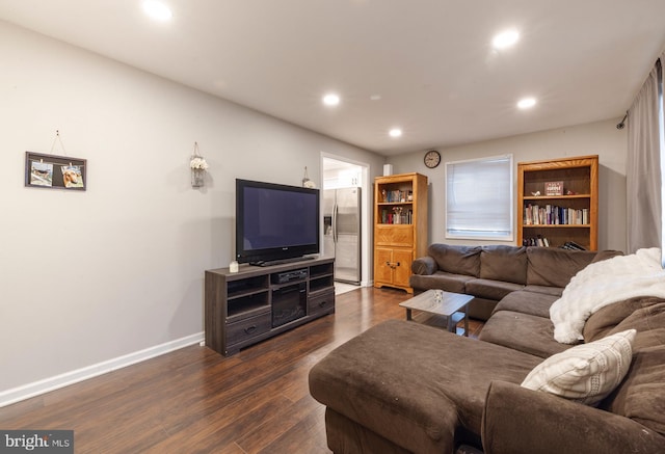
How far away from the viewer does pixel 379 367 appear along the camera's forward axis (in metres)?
1.37

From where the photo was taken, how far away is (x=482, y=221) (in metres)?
4.66

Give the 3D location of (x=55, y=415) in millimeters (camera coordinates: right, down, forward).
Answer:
(-1720, 1168, 1767)

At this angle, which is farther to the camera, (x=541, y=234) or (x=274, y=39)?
(x=541, y=234)

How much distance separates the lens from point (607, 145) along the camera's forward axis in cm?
370

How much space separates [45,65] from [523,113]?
4.60 m

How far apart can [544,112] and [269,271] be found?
3.72 m

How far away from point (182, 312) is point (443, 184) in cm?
440

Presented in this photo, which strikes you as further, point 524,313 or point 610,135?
point 610,135

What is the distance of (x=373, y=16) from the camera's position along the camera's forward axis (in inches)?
72.0

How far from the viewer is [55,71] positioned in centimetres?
207

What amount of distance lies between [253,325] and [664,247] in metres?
3.48

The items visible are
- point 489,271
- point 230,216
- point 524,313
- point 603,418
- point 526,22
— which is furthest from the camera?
point 489,271

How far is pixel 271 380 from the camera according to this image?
214 centimetres

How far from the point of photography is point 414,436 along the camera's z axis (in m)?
1.09

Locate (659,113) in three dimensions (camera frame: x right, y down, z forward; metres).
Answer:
(2.64, -0.91, 2.30)

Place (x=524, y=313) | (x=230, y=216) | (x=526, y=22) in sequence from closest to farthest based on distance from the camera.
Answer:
1. (x=526, y=22)
2. (x=524, y=313)
3. (x=230, y=216)

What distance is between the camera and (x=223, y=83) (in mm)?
2717

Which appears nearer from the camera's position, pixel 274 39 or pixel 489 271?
pixel 274 39

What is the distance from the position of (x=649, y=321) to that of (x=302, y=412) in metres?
1.81

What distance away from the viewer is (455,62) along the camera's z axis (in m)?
2.36

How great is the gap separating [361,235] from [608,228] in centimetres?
348

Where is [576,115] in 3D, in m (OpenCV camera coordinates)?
(3.03, -1.38, 3.54)
